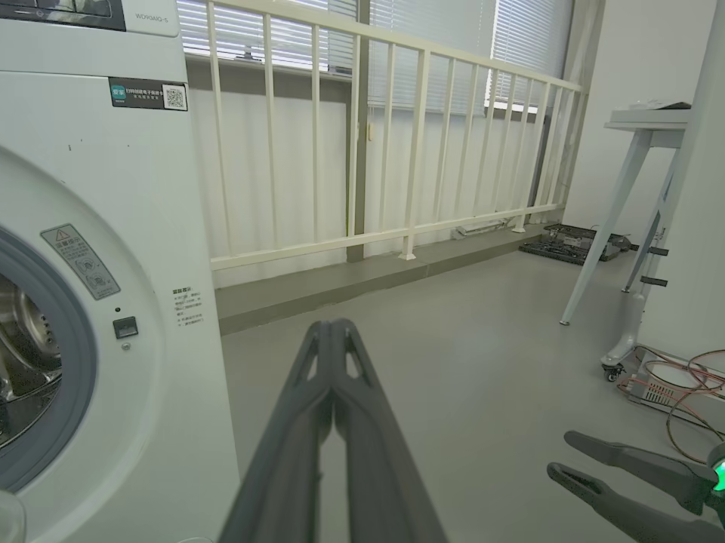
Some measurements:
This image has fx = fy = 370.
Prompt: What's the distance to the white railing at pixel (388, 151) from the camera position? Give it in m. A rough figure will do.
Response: 1.49

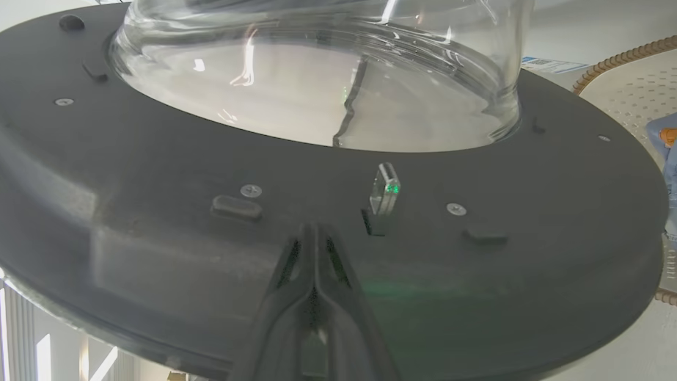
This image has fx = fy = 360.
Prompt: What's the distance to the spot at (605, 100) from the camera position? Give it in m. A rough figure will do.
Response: 0.44

